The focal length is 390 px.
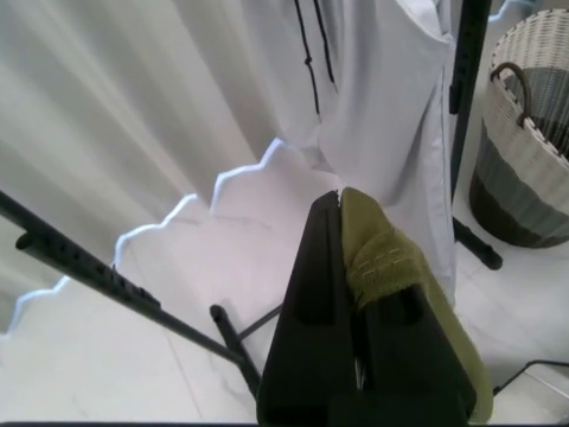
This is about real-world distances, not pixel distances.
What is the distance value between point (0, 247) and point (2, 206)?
87.9cm

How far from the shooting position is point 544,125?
41.62 inches

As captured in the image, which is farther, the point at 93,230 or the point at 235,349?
the point at 93,230

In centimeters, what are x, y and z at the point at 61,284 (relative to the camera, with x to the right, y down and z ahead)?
(-75.6, 24.0, 134.4)

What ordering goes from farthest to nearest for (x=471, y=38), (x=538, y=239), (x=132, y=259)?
(x=132, y=259) → (x=538, y=239) → (x=471, y=38)

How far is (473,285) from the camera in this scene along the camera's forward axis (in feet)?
3.301

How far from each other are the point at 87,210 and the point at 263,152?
610 mm

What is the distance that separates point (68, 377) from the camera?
1.165m

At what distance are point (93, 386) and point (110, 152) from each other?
675 mm

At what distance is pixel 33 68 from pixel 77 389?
2.868ft

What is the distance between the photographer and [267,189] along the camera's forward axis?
1.360 metres

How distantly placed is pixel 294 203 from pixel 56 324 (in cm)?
86.6

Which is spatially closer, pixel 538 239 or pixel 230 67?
pixel 538 239

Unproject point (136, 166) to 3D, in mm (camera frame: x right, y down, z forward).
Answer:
(-447, -143, 1201)

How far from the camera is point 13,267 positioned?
1.215 m

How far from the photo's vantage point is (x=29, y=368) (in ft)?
3.991

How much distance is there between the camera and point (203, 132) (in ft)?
4.075

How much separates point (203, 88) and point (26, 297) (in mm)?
917

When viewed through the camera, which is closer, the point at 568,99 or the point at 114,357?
the point at 568,99

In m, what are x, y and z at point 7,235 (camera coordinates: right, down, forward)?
(-0.783, 0.062, 1.130)

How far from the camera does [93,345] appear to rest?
3.937 ft

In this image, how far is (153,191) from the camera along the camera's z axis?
129.2cm

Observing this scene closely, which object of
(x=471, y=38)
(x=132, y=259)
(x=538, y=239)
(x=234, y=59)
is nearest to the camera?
(x=471, y=38)
